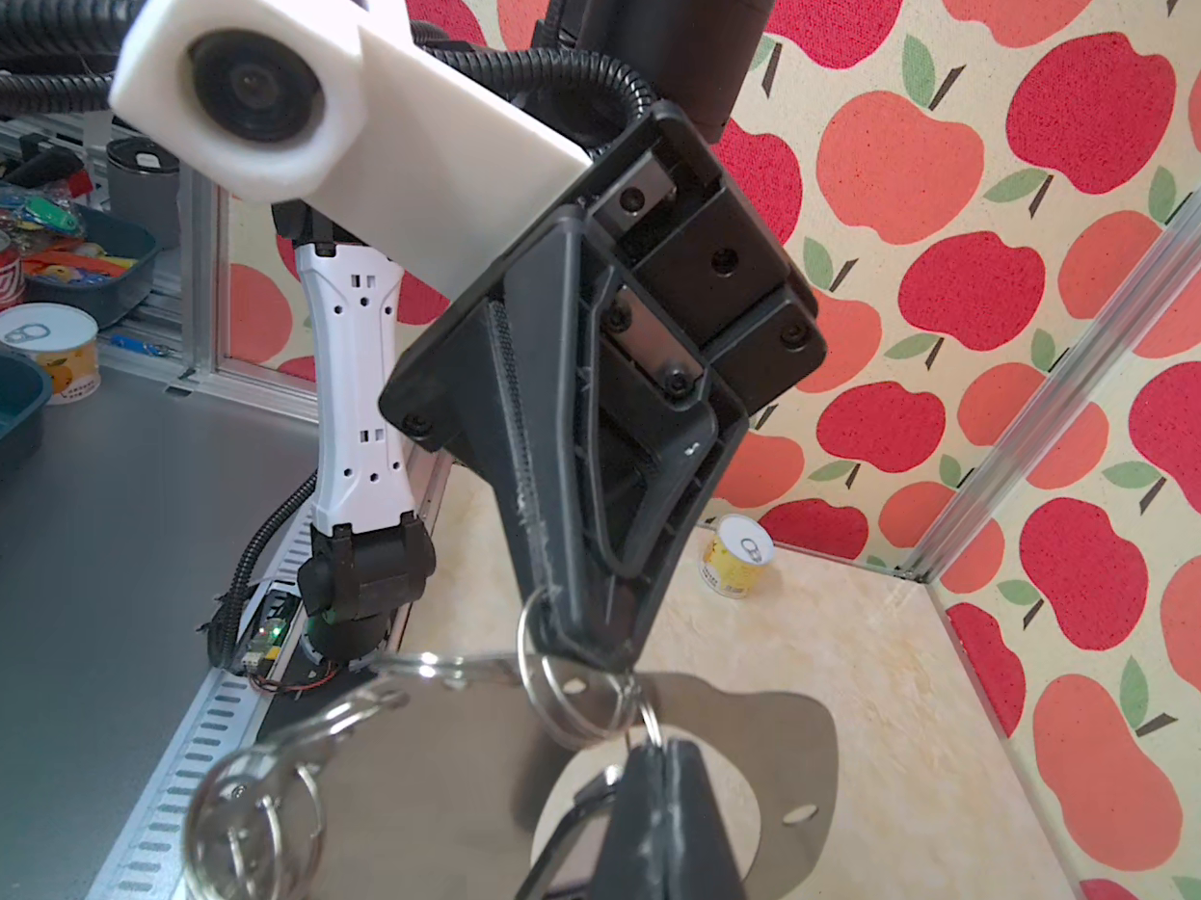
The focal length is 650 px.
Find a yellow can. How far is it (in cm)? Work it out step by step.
Pixel: (738, 553)
Endpoints: (723, 595), (753, 520)
Size in the image = sqrt((753 - 723)^2 + (595 - 520)^2) = 81 px
Physical size: about 9.4 cm
Distance = focal length * physical size / size in the image = 650 * 9.4 / 81 = 75.4 cm
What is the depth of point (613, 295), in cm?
14.1
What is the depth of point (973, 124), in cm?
68.6
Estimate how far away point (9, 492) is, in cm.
55.6
